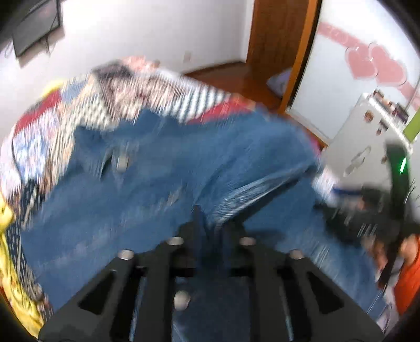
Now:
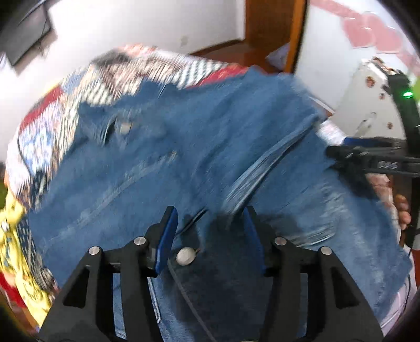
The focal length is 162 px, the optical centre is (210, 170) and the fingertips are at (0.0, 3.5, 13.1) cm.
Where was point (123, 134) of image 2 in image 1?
[120, 171]
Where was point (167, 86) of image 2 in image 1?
[168, 119]
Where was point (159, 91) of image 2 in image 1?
[160, 125]
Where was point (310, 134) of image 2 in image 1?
[303, 180]
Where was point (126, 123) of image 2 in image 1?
[123, 158]
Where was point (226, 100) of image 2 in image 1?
[228, 143]
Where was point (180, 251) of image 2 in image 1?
[176, 294]
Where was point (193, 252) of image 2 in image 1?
[188, 298]
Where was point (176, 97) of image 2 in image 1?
[176, 133]
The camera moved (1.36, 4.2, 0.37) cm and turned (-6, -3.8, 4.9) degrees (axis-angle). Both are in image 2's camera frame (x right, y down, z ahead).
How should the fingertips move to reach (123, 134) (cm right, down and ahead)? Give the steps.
Match in image 1: (120, 171)
Lens distortion: too large to triangulate
Estimated depth ≈ 21.4 cm
Right of the camera ≈ -13.1 cm
Down from the camera ≈ -5.3 cm
From the fingertips = (right, down, depth) − fingertips = (-13.1, -5.3, 21.4) − (0.0, 3.5, 13.1) = (-13.1, -8.8, 8.3) cm
Between the fingers? no
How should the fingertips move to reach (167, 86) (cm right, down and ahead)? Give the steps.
Match in image 1: (168, 119)
Lens distortion: too large to triangulate
Estimated depth ≈ 25.8 cm
Right of the camera ≈ -7.7 cm
Down from the camera ≈ -15.2 cm
From the fingertips = (right, down, depth) − fingertips = (-7.7, -15.2, 25.8) − (0.0, 3.5, 13.1) = (-7.7, -18.7, 12.7) cm
Between the fingers? no
